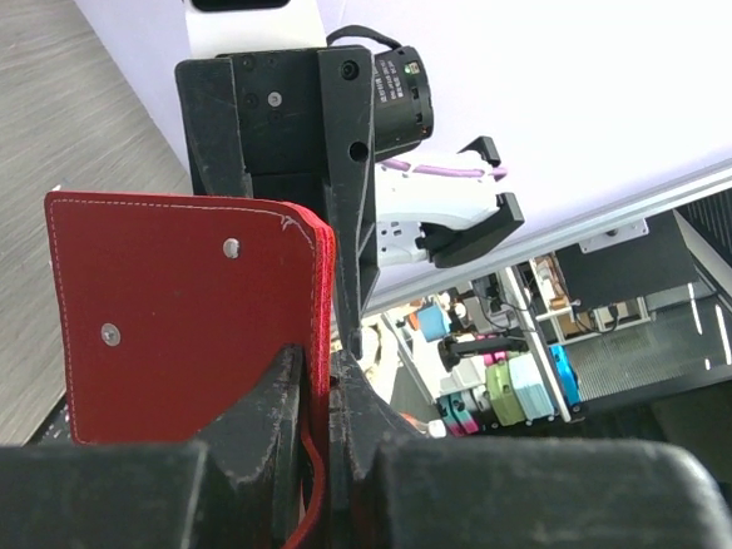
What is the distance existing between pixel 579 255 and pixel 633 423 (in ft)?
16.096

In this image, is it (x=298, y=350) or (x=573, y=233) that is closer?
(x=298, y=350)

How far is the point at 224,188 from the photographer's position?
0.684ft

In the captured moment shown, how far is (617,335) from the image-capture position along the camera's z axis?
546.3 cm

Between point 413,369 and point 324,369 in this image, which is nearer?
point 324,369

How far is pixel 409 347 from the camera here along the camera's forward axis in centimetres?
162.9

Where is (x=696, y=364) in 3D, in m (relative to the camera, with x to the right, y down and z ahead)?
(3.011, 0.825, 5.182)

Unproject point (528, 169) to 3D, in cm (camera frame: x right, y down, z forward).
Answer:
(24.5, -15.9, 85.2)

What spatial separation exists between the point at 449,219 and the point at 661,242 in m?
0.685

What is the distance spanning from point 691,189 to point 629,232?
0.186 meters

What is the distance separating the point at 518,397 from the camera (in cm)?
495.0

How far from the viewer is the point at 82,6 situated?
0.741m

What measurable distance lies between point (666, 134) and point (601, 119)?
0.320ft

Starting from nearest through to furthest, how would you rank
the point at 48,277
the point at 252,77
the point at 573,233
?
the point at 252,77 < the point at 48,277 < the point at 573,233

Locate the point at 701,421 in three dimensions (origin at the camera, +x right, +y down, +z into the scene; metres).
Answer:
(2.989, 1.323, 5.057)

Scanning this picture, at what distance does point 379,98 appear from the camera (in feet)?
1.004

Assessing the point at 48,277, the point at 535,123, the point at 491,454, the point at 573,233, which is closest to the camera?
the point at 491,454

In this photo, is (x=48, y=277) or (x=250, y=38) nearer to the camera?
(x=250, y=38)

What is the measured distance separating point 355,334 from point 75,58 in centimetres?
69.5

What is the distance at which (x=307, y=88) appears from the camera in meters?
0.221

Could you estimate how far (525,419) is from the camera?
16.552 ft

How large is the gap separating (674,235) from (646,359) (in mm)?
4853

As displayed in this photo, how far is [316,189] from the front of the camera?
0.234 metres
